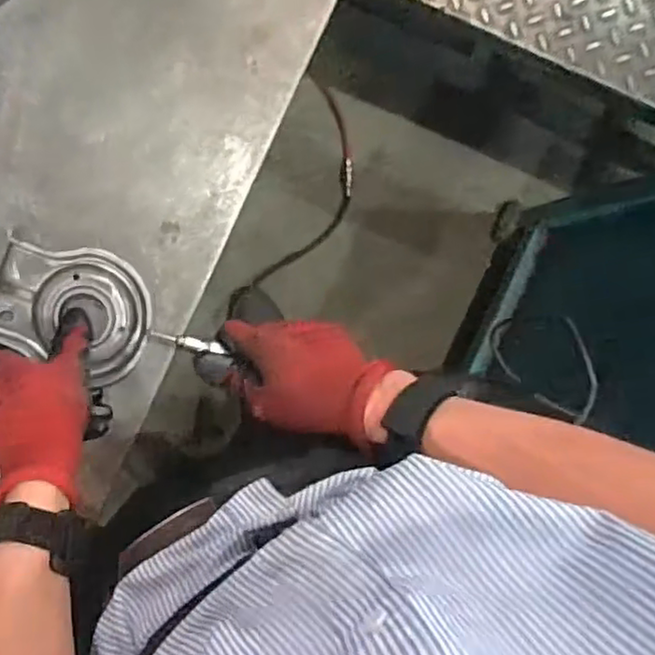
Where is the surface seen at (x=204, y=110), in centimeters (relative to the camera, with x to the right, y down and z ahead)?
(-10.2, -17.1, 51.0)

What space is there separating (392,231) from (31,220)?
3.069 ft

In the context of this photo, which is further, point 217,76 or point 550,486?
point 217,76

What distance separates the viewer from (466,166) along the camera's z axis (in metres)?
1.349

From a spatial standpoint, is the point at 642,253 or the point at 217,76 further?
the point at 642,253

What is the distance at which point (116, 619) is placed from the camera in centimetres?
33.7

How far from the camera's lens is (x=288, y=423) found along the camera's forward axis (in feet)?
1.460

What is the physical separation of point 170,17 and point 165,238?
6.93 inches

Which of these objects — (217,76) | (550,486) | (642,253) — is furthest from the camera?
(642,253)

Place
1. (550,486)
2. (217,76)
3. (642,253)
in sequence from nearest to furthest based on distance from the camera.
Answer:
(550,486) < (217,76) < (642,253)

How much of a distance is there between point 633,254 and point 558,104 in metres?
0.406

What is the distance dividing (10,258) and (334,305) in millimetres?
842

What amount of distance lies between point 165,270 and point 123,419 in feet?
0.402

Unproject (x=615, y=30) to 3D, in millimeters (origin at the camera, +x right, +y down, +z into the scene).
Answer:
(396, -430, 1065)

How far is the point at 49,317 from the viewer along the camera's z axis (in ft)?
1.522

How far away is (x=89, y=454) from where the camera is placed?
48.7 centimetres

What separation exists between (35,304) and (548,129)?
3.721 ft

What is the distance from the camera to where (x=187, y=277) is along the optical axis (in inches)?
19.95

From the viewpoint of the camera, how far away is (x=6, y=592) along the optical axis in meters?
0.306

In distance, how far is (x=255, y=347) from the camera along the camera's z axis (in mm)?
464

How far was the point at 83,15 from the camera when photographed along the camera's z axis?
0.483m

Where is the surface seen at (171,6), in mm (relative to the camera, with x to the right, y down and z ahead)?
(-128, -254, 506)
